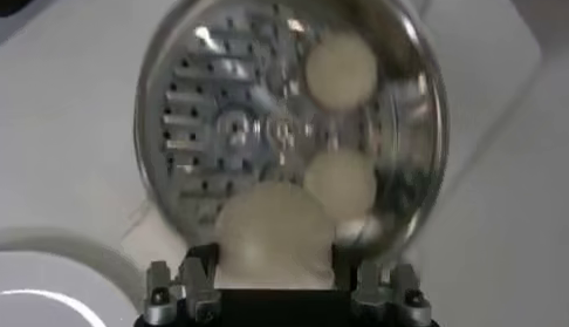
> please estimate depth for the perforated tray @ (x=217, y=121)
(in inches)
~14.8 inches
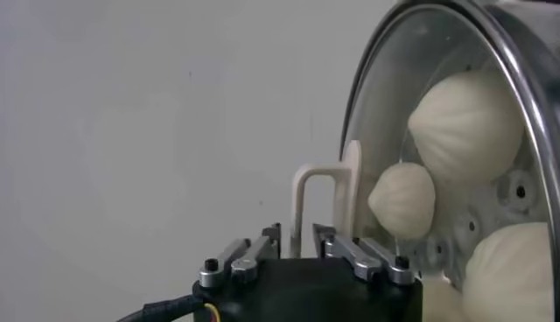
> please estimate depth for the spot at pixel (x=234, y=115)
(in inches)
~20.1 inches
